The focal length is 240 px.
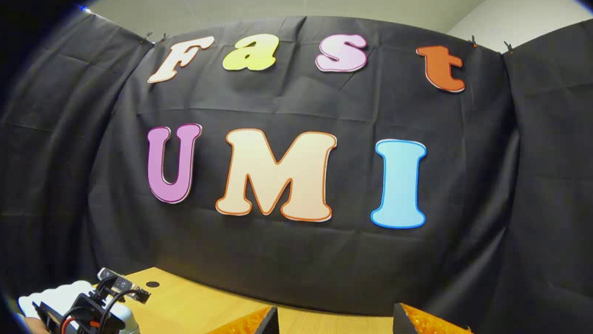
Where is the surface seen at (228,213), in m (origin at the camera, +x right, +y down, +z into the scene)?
(-0.231, 0.169, 0.749)

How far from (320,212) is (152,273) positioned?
77.4cm

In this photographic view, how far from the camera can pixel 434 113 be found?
72.8cm

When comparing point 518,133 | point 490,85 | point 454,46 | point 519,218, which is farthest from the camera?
point 454,46

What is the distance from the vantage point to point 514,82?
62.5 cm

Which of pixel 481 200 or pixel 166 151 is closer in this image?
pixel 481 200

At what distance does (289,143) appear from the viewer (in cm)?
78.3

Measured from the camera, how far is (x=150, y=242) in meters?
0.810

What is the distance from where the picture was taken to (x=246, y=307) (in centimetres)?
64.2

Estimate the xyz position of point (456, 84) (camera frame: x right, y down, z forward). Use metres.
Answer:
(0.609, -0.415, 0.736)

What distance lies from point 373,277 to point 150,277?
0.876m

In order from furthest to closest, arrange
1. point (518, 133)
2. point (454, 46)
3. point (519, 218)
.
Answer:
point (454, 46)
point (518, 133)
point (519, 218)

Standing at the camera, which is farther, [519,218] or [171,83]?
[171,83]

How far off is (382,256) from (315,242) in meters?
0.222

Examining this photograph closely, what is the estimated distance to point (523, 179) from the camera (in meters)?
0.554

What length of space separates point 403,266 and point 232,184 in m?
0.645

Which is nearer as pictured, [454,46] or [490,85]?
[490,85]

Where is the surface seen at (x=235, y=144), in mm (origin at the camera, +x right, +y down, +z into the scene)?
(-214, -91, 798)

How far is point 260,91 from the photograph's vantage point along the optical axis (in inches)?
33.81

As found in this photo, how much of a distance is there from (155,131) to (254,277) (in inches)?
30.07

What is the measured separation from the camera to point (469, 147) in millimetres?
665

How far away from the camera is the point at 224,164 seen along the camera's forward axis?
0.784 m

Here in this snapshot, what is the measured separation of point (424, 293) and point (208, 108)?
3.686 feet
